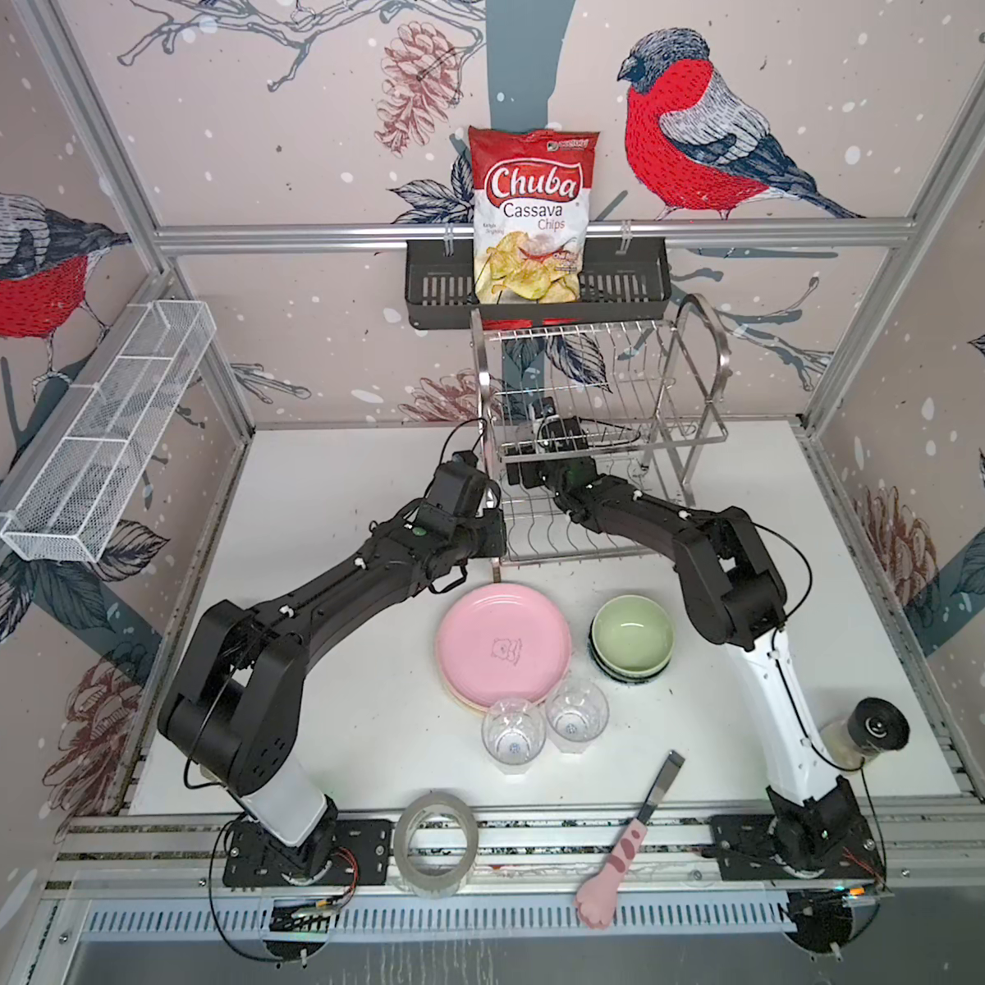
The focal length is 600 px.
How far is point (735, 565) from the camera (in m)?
0.676
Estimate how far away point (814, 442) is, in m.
1.277
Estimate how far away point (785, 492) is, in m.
1.126
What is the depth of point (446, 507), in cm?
69.2
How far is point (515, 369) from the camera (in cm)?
119.2
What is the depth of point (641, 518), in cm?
73.0
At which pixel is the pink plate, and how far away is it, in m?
(500, 641), 0.908 m
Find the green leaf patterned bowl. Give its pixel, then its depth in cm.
(628, 659), 87.6 cm
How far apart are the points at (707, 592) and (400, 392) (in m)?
0.791
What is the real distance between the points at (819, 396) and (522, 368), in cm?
60.6
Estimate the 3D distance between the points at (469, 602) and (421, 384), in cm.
48.6
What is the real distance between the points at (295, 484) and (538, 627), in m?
0.560
